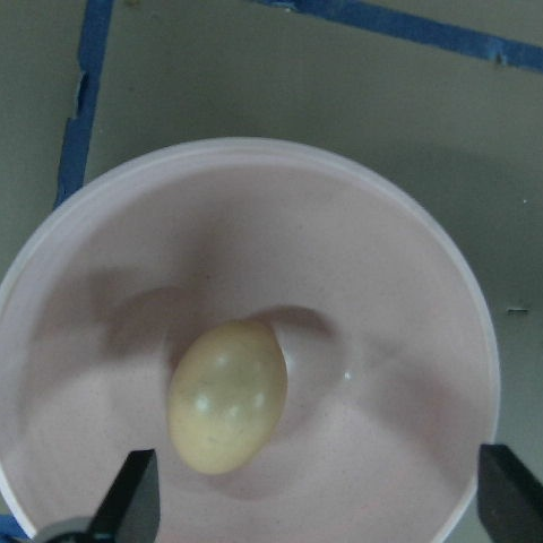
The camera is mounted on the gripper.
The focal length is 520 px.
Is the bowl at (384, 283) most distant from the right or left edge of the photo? left
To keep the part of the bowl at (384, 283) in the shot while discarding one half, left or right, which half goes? left
